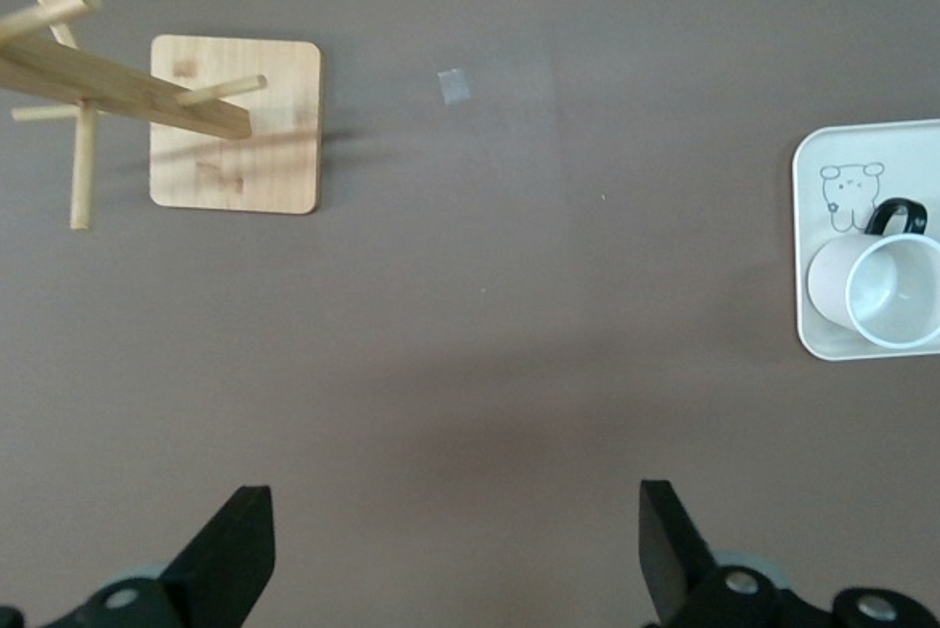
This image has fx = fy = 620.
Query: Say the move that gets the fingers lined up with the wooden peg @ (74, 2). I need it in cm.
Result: 16.9 cm to the left, 16.3 cm up
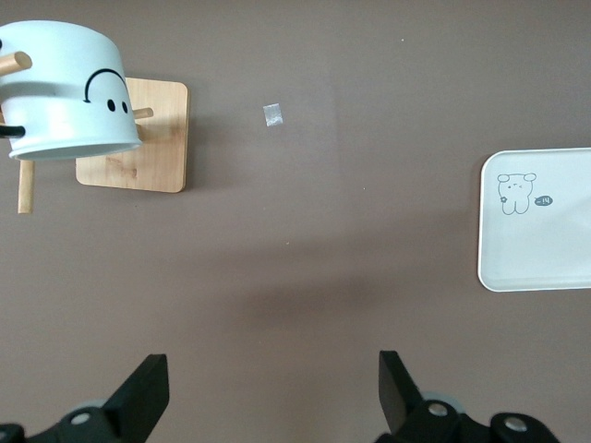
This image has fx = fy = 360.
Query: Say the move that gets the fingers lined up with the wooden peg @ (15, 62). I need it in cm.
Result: 15.2 cm to the left, 15.1 cm up
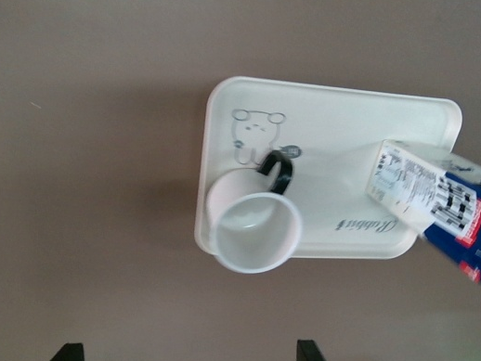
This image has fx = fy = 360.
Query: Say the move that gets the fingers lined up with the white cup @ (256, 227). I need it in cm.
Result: 6.2 cm to the right, 1.8 cm up
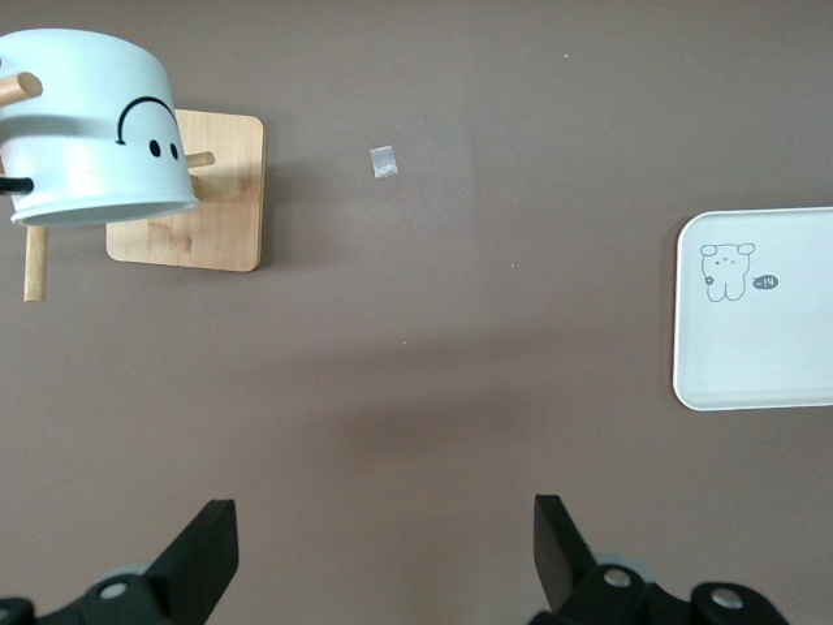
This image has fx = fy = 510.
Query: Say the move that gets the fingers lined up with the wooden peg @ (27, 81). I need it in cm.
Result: 15.1 cm to the left, 15.5 cm up
